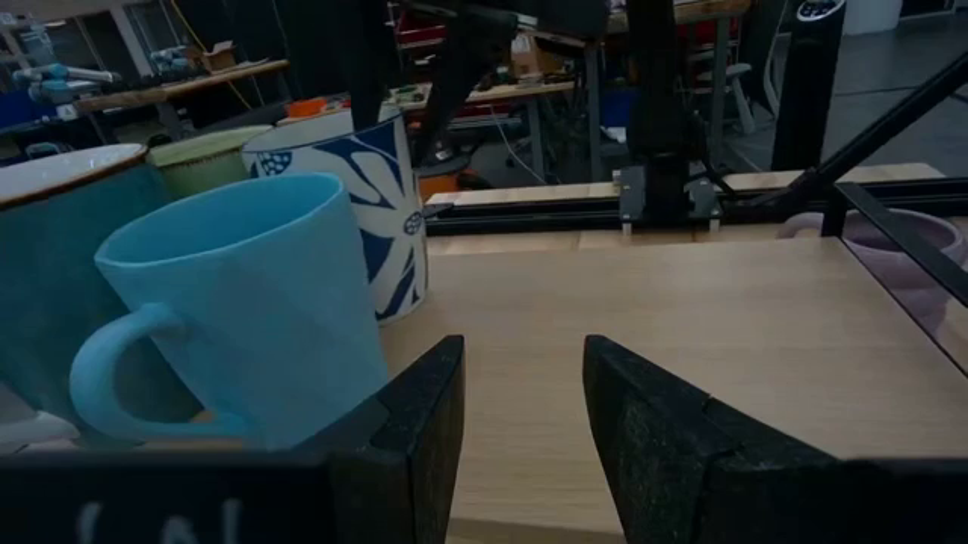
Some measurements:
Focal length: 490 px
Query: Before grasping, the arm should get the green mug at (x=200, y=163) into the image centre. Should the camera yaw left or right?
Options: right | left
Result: left
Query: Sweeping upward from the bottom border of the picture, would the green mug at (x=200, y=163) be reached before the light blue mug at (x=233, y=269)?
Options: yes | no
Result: no
